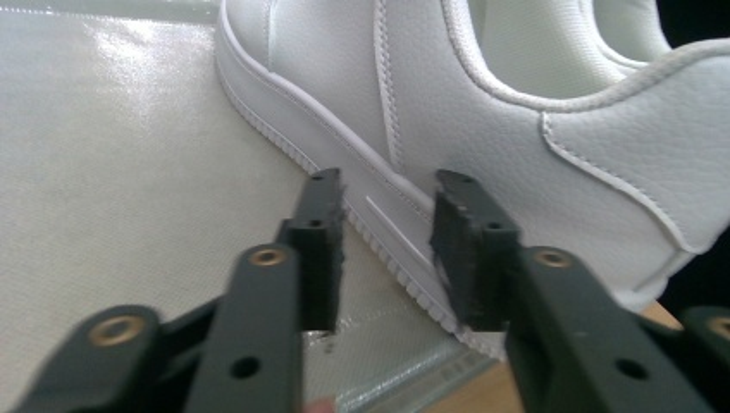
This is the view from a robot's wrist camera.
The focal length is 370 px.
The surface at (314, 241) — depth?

Somewhere near 8.7 cm.

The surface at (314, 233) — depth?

Somewhere near 8.7 cm.

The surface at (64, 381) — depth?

Somewhere near 5.0 cm.

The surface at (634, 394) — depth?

Somewhere near 4.7 cm.

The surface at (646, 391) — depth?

Somewhere near 4.7 cm.

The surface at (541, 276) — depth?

Somewhere near 7.1 cm.

